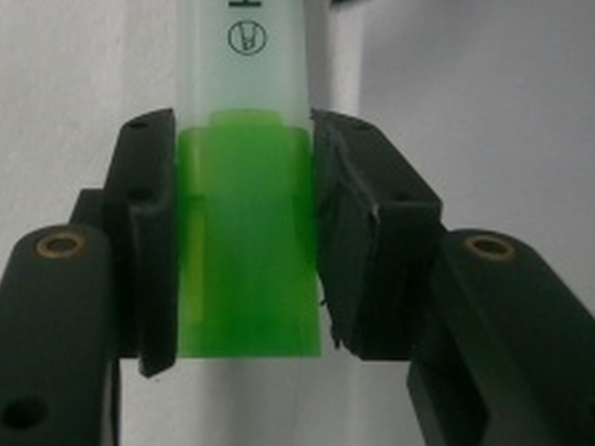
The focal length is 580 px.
**Question:** Say the depth of pixel <498, 59>. Answer in cm. Just the number.
**Answer:** 15

**Question:** Say the depth of pixel <296, 94>. Answer in cm. Just the number.
**Answer:** 10

**Question:** Say the depth of pixel <354, 317>. Answer in cm. Just the number.
**Answer:** 9

